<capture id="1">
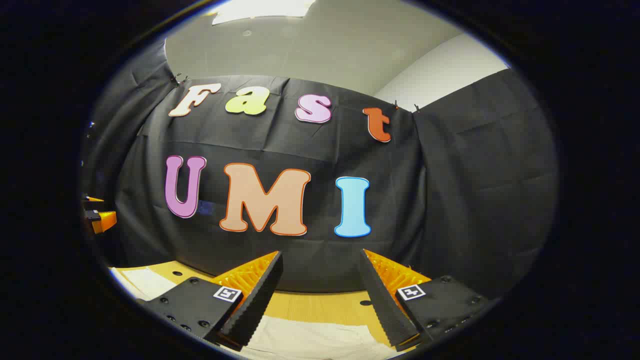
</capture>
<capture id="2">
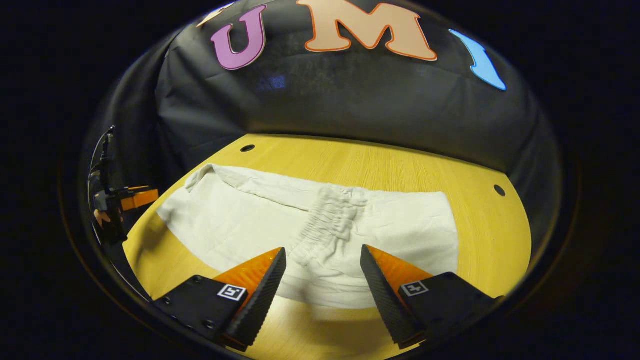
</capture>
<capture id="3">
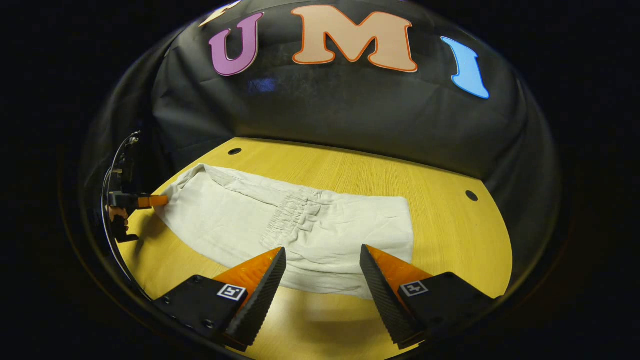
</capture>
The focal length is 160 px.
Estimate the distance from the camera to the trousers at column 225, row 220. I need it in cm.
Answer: About 29.2 centimetres
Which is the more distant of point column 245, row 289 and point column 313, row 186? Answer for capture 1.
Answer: Point column 313, row 186
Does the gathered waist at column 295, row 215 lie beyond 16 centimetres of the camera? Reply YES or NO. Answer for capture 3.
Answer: YES
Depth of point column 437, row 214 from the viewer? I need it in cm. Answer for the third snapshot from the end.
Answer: About 72.1 centimetres
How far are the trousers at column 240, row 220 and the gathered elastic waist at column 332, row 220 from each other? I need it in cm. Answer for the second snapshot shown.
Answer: About 17.9 centimetres
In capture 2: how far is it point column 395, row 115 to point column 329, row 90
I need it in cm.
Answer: About 20.9 centimetres
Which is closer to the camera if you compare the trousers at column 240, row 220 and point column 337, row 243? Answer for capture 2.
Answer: Point column 337, row 243
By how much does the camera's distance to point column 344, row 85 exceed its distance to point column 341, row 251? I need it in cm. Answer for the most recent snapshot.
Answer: About 17.7 centimetres
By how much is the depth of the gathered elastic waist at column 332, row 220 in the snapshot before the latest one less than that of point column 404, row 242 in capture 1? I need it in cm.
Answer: 47.1 centimetres
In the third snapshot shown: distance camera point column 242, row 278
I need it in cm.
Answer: About 8.3 centimetres
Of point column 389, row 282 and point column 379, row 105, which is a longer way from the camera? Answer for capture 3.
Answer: Point column 379, row 105
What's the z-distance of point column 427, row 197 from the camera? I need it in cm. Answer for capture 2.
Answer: About 24.6 centimetres
